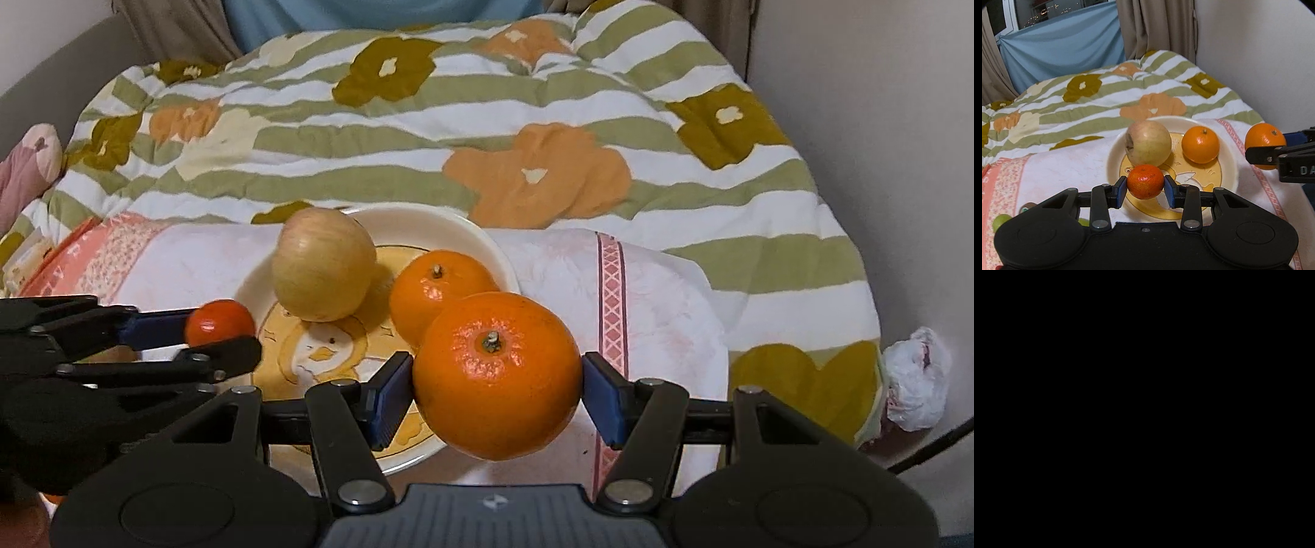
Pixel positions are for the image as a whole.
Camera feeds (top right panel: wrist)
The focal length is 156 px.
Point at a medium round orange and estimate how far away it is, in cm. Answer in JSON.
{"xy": [1200, 144], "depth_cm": 21.6}
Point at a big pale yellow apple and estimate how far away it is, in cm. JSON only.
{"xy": [1148, 143], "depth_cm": 20.2}
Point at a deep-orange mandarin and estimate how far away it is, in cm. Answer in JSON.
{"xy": [1145, 181], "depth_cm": 13.9}
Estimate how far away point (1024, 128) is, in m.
0.647
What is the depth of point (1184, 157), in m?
0.254
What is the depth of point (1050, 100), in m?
0.786
